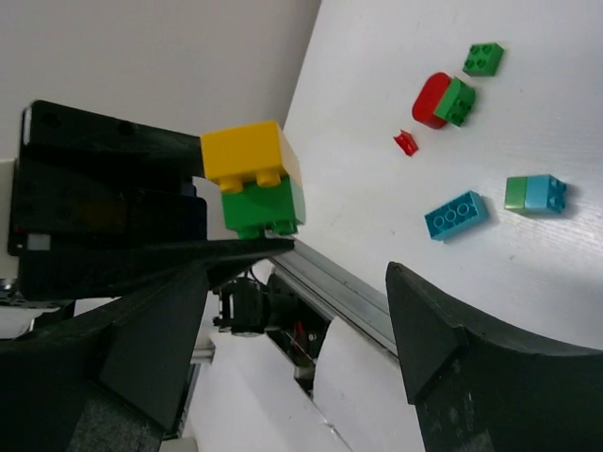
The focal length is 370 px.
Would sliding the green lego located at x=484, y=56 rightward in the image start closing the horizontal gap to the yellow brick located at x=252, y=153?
no

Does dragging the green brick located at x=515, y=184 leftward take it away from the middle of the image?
no

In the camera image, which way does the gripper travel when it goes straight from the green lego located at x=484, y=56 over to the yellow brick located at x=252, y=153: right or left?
left

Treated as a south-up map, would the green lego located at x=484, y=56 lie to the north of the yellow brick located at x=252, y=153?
no

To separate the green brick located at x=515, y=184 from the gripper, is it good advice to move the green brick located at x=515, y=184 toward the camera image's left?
no

